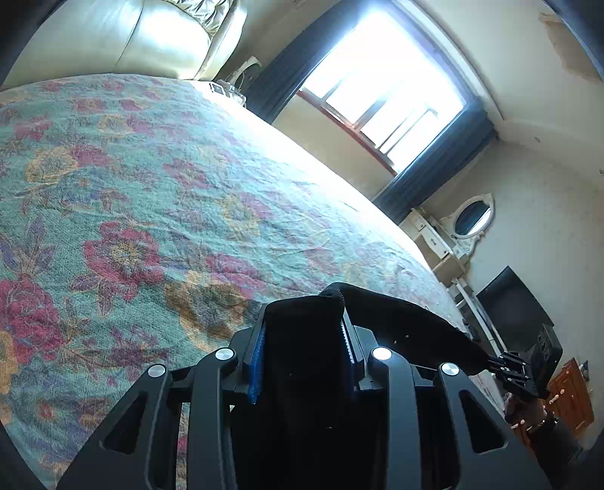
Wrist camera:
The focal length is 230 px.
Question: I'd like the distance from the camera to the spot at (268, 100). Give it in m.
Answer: It's about 2.247 metres away.

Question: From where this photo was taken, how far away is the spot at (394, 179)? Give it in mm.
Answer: About 2931 millimetres from the camera.

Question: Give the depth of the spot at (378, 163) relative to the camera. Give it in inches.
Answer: Somewhere near 116.0 inches.

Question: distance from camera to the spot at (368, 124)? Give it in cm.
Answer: Approximately 275.0 centimetres.

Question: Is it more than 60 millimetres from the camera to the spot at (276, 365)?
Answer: yep

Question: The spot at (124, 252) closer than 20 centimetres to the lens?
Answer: yep

